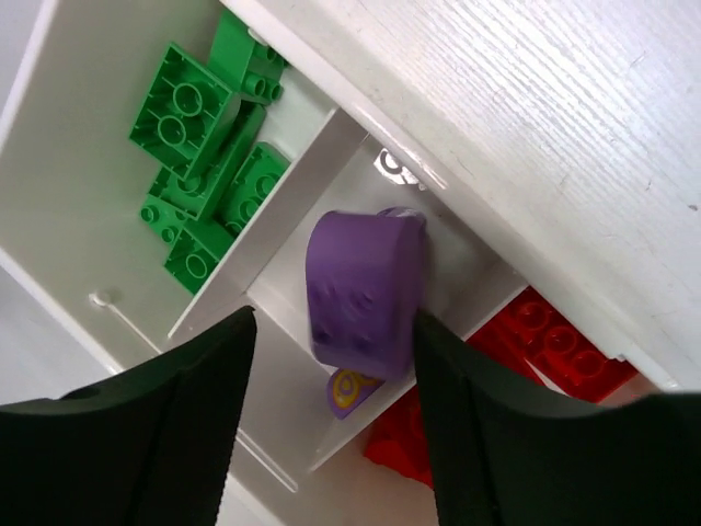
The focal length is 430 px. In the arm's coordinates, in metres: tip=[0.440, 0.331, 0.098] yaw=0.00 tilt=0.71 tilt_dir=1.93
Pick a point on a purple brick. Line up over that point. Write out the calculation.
Purple brick: pixel (364, 258)
Spot straight below the gripper: (333, 316)
Error right in the image ≈ 0.010 m
Error up in the image ≈ 0.021 m
Image right, in the arm's axes = (cos(yaw), sin(yaw)) = (cos(0.00), sin(0.00)) = (1.000, 0.000)
Image up, in the arm's axes = (-sin(yaw), cos(yaw)) = (0.000, 1.000)
Move = error right × image right + error up × image up = 0.010 × (1.000, 0.000) + 0.021 × (0.000, 1.000) = (0.010, 0.021) m
New position = tip + move = (0.440, 0.331) + (0.010, 0.021) = (0.450, 0.352) m
Distance to move = √(0.010² + 0.021²) = 0.023 m
Already lined up (within 0.02 m)? 0.023 ≥ 0.02, so no
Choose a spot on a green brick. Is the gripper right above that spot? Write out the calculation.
Green brick: pixel (203, 243)
Spot straight below the gripper: (333, 316)
Error right in the image ≈ -0.079 m
Error up in the image ≈ 0.015 m
Image right, in the arm's axes = (cos(yaw), sin(yaw)) = (cos(0.00), sin(0.00)) = (1.000, 0.000)
Image up, in the arm's axes = (-sin(yaw), cos(yaw)) = (0.000, 1.000)
Move = error right × image right + error up × image up = -0.079 × (1.000, 0.000) + 0.015 × (0.000, 1.000) = (-0.079, 0.015) m
New position = tip + move = (0.440, 0.331) + (-0.079, 0.015) = (0.361, 0.346) m
Distance to move = √((-0.079)² + 0.015²) = 0.080 m
Lined up (within 0.02 m)? 0.080 ≥ 0.02, so no
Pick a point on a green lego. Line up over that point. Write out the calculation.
Green lego: pixel (188, 112)
Spot straight below the gripper: (333, 316)
Error right in the image ≈ -0.075 m
Error up in the image ≈ 0.074 m
Image right, in the arm's axes = (cos(yaw), sin(yaw)) = (cos(0.00), sin(0.00)) = (1.000, 0.000)
Image up, in the arm's axes = (-sin(yaw), cos(yaw)) = (0.000, 1.000)
Move = error right × image right + error up × image up = -0.075 × (1.000, 0.000) + 0.074 × (0.000, 1.000) = (-0.075, 0.074) m
New position = tip + move = (0.440, 0.331) + (-0.075, 0.074) = (0.365, 0.405) m
Distance to move = √((-0.075)² + 0.074²) = 0.105 m
Already lined up (within 0.02 m)? 0.105 ≥ 0.02, so no
